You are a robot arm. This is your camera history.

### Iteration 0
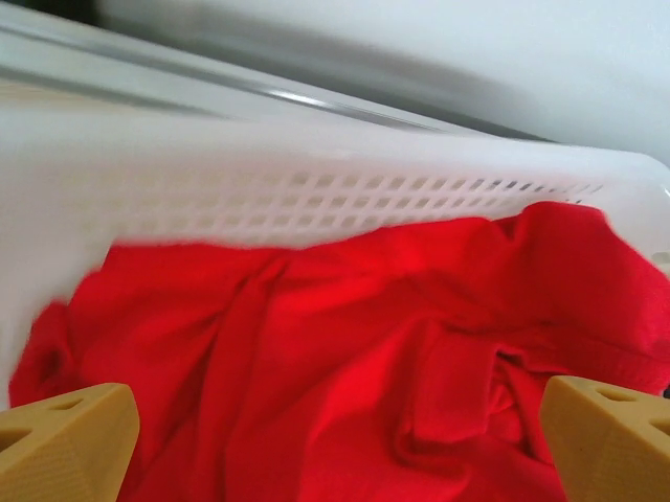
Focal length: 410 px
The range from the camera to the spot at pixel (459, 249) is 26.9 cm.
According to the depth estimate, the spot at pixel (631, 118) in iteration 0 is 39.2 cm from the camera.
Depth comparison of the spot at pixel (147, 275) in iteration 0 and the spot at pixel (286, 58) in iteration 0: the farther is the spot at pixel (286, 58) in iteration 0.

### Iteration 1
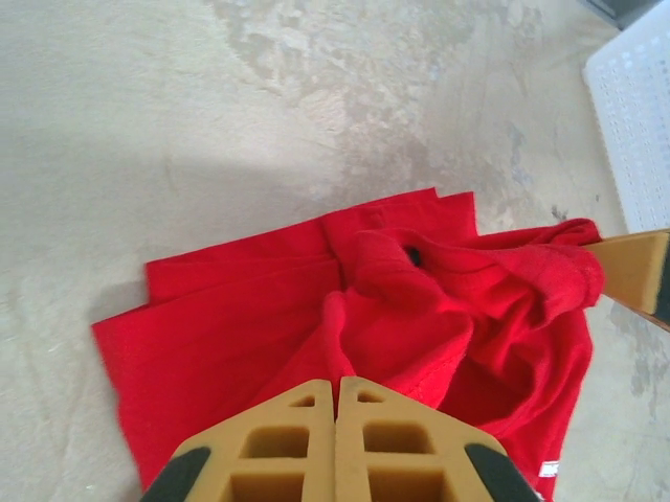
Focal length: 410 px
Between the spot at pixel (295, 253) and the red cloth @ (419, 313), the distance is 7.9 cm.
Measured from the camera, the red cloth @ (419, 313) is 15.3 cm away.
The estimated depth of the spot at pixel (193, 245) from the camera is 18.3 cm.
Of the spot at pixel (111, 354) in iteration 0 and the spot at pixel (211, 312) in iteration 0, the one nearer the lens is the spot at pixel (111, 354) in iteration 0.
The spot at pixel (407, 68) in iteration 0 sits 33.8 cm from the camera.
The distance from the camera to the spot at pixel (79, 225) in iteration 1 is 15.8 cm.
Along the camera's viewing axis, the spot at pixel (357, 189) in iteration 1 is 24.5 cm out.
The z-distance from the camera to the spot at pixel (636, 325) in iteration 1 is 47.2 cm.
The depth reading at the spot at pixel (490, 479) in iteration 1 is 5.4 cm.
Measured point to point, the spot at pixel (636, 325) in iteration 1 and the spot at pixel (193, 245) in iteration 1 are 51.9 cm apart.
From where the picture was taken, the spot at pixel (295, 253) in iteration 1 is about 21.0 cm away.
